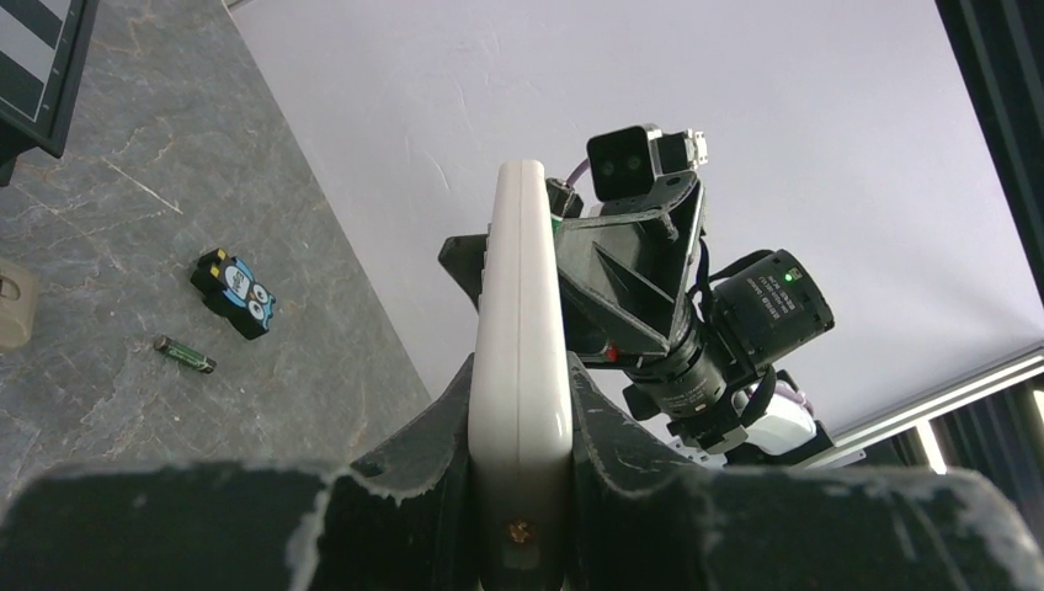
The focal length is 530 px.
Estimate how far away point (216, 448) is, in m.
0.356
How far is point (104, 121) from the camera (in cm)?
39.5
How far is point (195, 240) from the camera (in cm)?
43.4
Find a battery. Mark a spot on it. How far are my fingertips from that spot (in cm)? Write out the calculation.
Where the fingertips would meet: pixel (523, 364), depth ≈ 14.9 cm
Battery: pixel (164, 344), depth ≈ 34.5 cm
Ahead = object depth − fingertip depth = 34.5 − 14.9 = 19.6 cm
Right of the fingertips ≈ -23.8 cm
Down from the fingertips ≈ 1.2 cm
Distance = √(ahead² + right² + down²) = √(19.6² + (-23.8)² + 1.2²) = 30.9 cm
